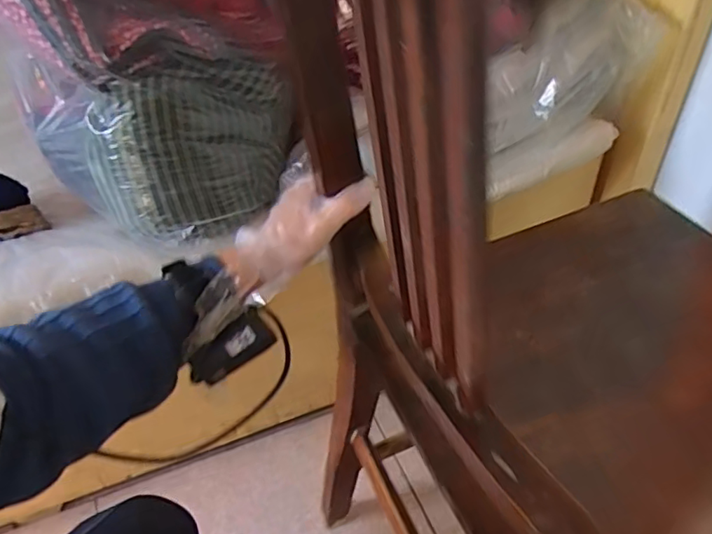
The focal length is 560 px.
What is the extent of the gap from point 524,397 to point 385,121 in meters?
0.310

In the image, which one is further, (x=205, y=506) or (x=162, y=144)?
(x=205, y=506)

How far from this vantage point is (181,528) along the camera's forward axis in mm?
636

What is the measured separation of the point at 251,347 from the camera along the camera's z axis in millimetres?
454

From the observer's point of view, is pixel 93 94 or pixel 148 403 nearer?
pixel 148 403

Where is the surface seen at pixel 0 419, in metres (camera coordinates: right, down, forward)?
(-0.222, 0.095, 0.343)

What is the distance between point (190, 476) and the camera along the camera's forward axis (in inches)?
36.54

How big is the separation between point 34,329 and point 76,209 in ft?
1.384

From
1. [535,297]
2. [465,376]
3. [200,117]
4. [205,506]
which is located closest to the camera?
[465,376]

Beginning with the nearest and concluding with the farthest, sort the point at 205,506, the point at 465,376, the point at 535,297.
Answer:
1. the point at 465,376
2. the point at 535,297
3. the point at 205,506

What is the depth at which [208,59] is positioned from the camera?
65.3cm

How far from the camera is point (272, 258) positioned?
47.9 centimetres

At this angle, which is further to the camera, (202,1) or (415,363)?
(202,1)

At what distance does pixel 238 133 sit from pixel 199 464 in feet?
1.888

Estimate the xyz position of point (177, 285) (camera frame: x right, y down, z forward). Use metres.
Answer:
(-0.145, 0.016, 0.452)

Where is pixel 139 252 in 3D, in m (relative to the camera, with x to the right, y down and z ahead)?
(-0.265, -0.017, 0.685)

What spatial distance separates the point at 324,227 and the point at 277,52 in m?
0.307

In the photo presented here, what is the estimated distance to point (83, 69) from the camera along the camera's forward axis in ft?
1.978

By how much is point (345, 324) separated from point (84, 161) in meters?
0.373

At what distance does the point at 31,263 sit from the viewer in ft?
2.234

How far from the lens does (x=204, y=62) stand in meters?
0.651

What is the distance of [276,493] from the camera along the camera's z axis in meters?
0.915

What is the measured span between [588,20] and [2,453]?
822 mm
